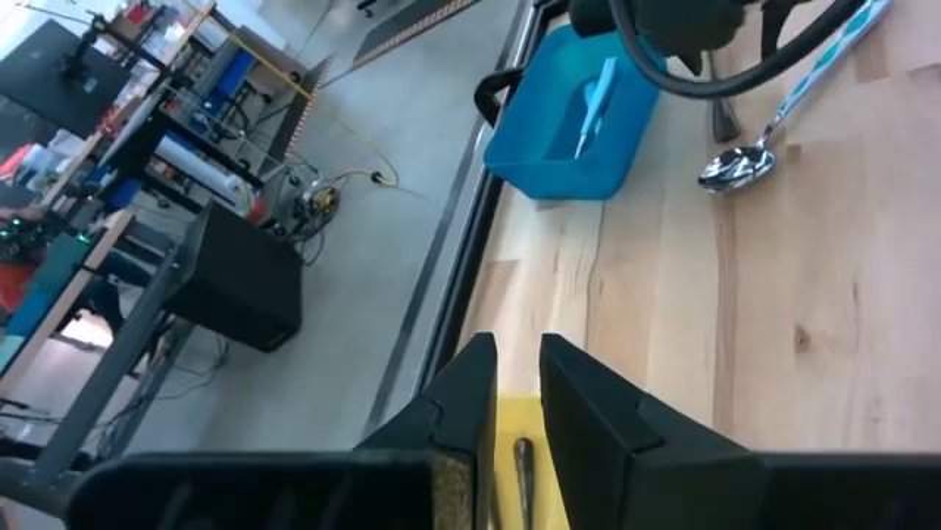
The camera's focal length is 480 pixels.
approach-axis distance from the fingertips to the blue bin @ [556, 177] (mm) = 332
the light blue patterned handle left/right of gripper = right
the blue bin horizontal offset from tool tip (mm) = right: 62
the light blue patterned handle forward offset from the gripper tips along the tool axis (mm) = 294
